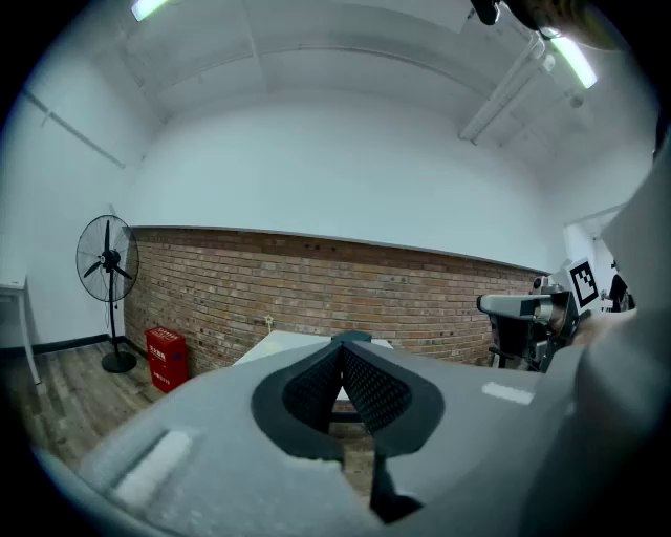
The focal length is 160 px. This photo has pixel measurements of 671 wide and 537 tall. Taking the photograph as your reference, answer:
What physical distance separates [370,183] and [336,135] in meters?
0.513

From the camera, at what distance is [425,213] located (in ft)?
3.283

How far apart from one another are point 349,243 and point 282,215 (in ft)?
1.632

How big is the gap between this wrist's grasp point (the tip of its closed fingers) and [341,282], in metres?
0.981

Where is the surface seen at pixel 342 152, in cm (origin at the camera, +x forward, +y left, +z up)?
(101.9, -4.2, 84.5)

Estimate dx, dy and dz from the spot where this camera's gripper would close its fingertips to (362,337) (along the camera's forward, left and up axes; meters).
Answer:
(0.789, -0.147, -0.372)

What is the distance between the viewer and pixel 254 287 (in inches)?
41.72

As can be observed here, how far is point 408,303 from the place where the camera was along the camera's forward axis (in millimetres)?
1090

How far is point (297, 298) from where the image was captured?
3.496 feet

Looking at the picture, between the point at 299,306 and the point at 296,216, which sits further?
the point at 299,306

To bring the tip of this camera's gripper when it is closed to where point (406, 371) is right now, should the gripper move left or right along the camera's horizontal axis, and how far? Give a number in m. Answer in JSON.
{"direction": "right", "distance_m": 0.023}

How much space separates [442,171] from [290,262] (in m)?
1.405

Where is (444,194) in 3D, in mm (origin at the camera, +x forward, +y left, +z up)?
(1015, -824, 555)

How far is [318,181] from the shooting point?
0.994 m

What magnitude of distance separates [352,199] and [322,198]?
0.200 meters

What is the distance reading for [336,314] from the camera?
1.065 meters

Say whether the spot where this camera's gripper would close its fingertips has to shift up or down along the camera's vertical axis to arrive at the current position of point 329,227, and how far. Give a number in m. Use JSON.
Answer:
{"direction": "up", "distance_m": 0.304}

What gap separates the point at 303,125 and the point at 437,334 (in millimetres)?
2025

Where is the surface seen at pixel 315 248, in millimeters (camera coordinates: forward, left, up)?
(1106, 152, 133)

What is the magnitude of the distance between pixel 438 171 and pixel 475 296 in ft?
3.631

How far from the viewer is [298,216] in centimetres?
97.2

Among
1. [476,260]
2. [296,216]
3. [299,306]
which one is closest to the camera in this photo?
[296,216]

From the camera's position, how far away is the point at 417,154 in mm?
1032

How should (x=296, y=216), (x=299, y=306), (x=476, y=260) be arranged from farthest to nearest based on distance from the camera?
(x=476, y=260) → (x=299, y=306) → (x=296, y=216)

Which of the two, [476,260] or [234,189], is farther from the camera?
[476,260]

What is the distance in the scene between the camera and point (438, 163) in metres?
1.033
